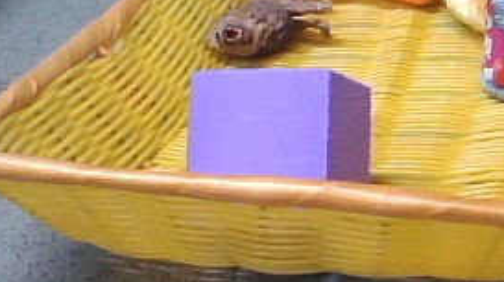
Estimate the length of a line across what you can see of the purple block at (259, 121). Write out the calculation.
True span ≈ 7.8 cm
Edges: (188, 118), (371, 126)
Span in pixels = sqrt((371 - 188)^2 + (126 - 118)^2) = 183 px
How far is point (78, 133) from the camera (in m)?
0.435
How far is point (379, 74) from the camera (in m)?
0.537
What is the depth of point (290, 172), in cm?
34.0
